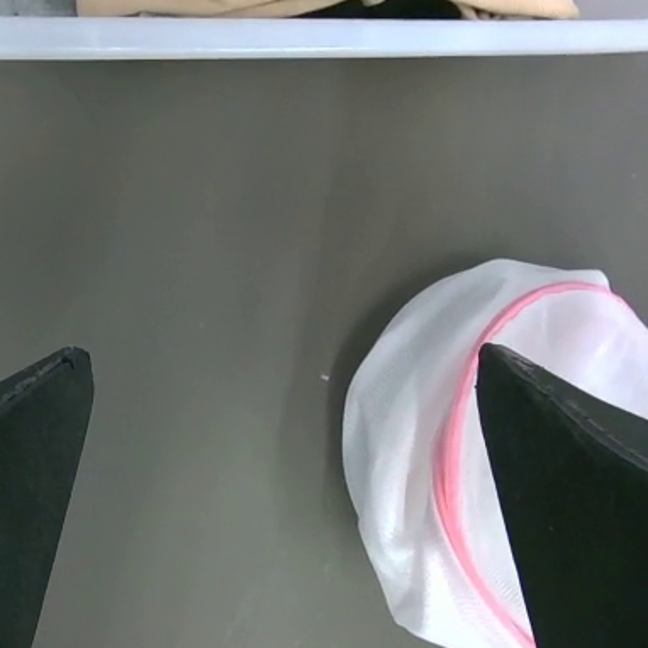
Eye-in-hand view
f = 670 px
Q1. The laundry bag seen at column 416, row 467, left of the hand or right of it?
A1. Looks like right.

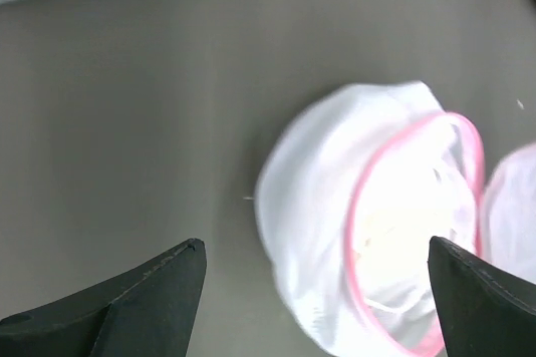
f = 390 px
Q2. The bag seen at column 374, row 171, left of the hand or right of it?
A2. Looks like right.

